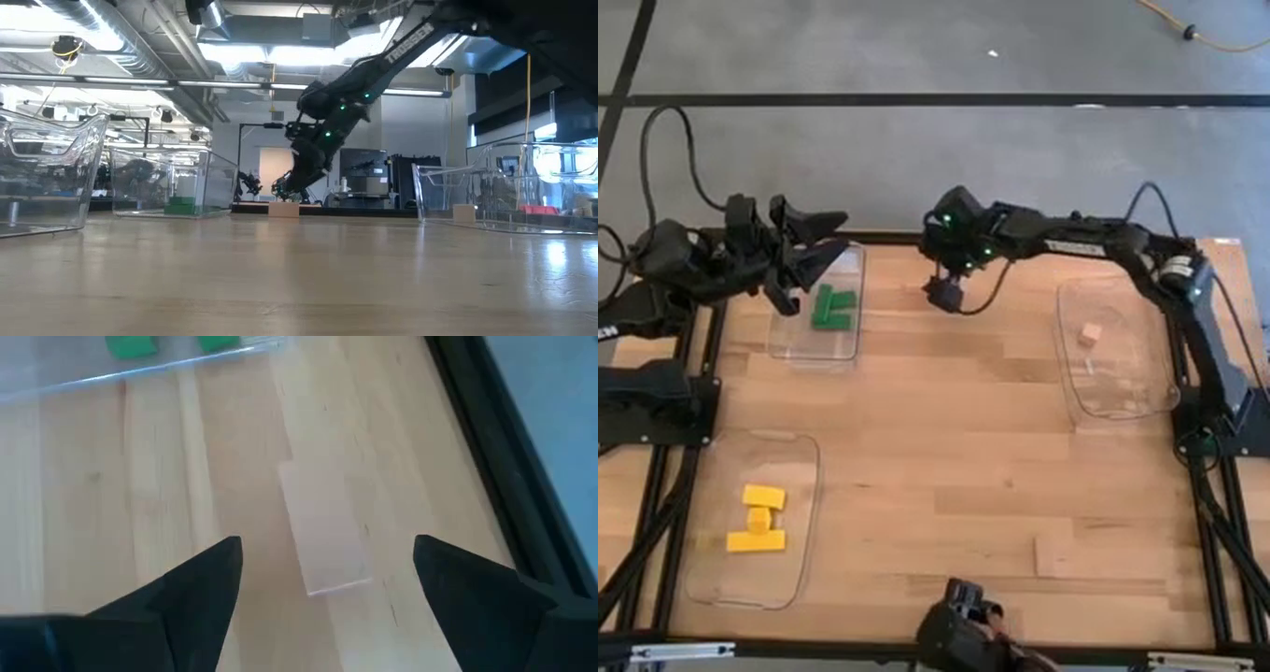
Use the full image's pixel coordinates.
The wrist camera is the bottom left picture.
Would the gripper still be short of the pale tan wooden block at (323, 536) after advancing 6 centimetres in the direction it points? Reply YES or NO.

NO

